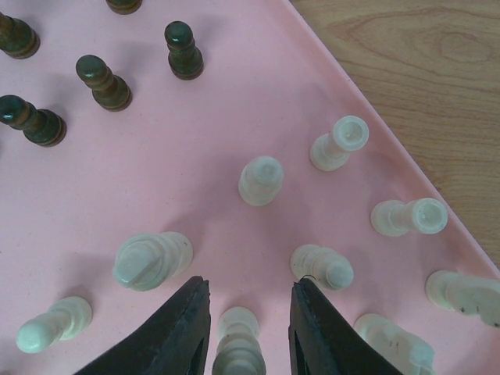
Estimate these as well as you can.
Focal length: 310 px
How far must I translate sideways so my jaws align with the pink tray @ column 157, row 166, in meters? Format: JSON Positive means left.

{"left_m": 0.044}

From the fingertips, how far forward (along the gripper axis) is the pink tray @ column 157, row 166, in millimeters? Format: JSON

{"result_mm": 56}

